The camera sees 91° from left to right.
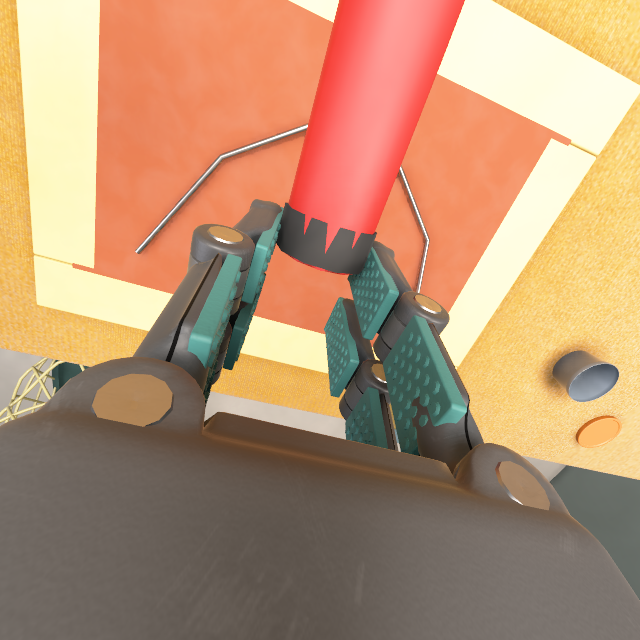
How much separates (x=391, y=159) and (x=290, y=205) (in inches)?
1.44

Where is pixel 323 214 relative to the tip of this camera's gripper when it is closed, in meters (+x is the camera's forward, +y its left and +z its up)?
(-0.027, -0.007, 0.024)

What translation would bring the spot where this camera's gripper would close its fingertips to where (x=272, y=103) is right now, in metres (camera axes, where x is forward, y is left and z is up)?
(0.257, 0.053, 0.255)

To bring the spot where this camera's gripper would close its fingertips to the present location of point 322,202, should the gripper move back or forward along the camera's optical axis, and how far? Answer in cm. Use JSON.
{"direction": "back", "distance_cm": 2.8}

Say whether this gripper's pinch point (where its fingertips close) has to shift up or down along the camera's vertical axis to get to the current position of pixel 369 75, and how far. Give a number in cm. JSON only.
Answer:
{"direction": "up", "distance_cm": 5.5}

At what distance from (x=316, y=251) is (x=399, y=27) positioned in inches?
2.40

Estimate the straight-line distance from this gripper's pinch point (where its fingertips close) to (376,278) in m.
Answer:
0.03

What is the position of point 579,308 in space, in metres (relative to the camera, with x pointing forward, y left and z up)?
(0.584, -0.482, 0.021)

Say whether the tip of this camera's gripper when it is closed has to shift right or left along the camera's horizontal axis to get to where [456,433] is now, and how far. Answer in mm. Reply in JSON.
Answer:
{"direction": "right", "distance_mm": 32}

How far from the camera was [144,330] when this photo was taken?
0.54 meters

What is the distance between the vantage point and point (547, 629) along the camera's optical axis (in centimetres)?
3.1

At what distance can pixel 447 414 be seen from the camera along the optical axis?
0.06m

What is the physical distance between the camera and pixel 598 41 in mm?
396

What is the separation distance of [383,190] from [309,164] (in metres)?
0.03

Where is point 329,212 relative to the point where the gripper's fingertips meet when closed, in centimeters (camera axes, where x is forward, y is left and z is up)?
(-2.8, -0.9, 2.4)

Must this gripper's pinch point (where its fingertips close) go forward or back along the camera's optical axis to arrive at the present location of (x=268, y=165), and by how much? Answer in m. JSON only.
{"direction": "forward", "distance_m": 0.288}

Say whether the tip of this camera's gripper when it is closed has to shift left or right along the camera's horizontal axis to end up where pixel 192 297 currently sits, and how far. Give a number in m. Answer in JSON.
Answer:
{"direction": "left", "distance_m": 0.019}

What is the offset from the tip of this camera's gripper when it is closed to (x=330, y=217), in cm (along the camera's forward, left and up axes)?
(-2.7, -0.9, 2.3)

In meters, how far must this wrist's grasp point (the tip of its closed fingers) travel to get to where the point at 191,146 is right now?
0.38

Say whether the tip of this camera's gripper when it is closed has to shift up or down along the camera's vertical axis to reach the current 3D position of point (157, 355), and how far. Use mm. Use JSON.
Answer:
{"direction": "down", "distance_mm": 16}
